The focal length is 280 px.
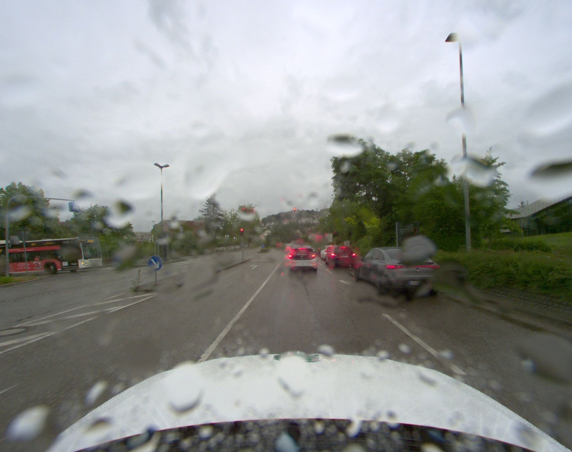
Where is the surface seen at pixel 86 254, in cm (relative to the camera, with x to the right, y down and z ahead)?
(-1796, 259, 2589)

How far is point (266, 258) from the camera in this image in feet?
104

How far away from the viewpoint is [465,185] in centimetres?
1357

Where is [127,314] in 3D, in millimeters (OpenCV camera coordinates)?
(-3746, 2077, 6667)

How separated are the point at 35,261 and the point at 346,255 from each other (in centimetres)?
2535

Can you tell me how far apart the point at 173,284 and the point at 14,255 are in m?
23.4

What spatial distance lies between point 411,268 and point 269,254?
108 ft

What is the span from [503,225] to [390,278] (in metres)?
26.0

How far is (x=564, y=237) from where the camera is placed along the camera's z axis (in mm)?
39127

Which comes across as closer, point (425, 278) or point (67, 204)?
point (425, 278)

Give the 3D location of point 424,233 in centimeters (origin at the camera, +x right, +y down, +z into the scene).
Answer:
(949, 54, 1910)

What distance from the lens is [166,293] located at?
992 cm

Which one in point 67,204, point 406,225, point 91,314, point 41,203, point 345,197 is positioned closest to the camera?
point 91,314

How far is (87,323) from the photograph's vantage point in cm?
590

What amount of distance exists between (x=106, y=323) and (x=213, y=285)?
17.7 ft

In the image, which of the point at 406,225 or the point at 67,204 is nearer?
the point at 406,225

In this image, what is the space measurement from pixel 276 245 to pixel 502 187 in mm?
34045

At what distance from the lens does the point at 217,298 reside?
27.7ft

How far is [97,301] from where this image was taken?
8363 millimetres

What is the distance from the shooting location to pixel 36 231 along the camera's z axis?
38216 millimetres

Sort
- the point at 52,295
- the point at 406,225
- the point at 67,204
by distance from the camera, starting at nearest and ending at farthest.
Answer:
the point at 52,295 → the point at 406,225 → the point at 67,204

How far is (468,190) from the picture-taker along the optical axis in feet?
43.0

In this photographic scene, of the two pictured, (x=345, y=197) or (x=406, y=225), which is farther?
(x=345, y=197)
